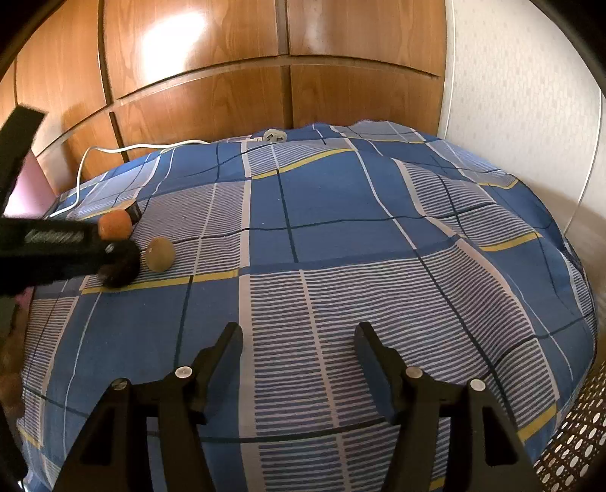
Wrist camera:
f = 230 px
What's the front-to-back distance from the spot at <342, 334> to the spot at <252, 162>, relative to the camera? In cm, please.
approx. 15.2 cm
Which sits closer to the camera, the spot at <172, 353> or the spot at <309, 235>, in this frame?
the spot at <172, 353>
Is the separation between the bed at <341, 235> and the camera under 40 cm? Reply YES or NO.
YES
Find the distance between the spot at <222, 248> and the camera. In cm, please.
approx. 17.9 cm
